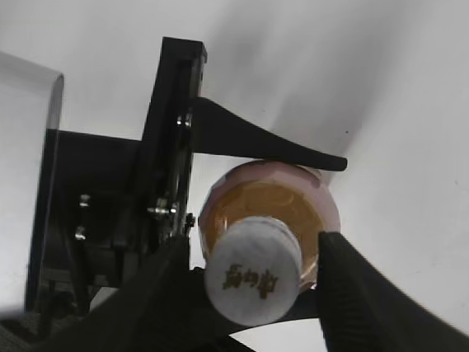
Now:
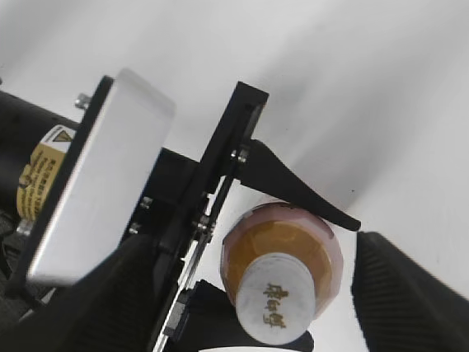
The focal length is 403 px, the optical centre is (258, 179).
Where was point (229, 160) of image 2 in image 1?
[177, 129]
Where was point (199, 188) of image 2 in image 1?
[148, 168]
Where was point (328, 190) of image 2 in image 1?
[318, 138]
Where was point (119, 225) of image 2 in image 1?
[24, 237]
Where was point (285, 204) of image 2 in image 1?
[256, 162]
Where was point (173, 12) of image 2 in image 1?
out of view
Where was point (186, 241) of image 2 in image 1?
[153, 230]
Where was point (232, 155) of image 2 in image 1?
[178, 122]
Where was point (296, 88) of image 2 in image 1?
[254, 37]
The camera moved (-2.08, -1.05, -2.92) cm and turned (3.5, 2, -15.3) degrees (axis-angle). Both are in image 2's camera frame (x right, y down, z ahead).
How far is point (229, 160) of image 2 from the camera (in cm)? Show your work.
Same point in image 1: (177, 129)
Lens distortion: small
With the camera's turn undone = (177, 129) rotated by (-3.5, -2, 15.3) degrees = (176, 132)
Disparity in x = 176 − 229 = -53 px
Pixels from centre = 176 − 258 = -82 px
Depth = (focal length × move right − pixels from centre × move ahead) ÷ disparity = (403 × (-2.08) − (-82) × (-2.92)) ÷ (-53) = (-838.24 − 239.44) ÷ (-53) = -1077.68 ÷ (-53) = 20.3 cm
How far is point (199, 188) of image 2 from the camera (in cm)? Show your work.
Same point in image 1: (148, 168)
Lens distortion: small
With the camera's turn undone = (148, 168) rotated by (-3.5, -2, 15.3) degrees = (137, 162)
Disparity in x = 137 − 199 = -62 px
Pixels from centre = 137 − 258 = -121 px
Depth = (focal length × move right − pixels from centre × move ahead) ÷ disparity = (403 × (-2.08) − (-121) × (-2.92)) ÷ (-62) = (-838.24 − 353.32) ÷ (-62) = -1191.56 ÷ (-62) = 19.2 cm
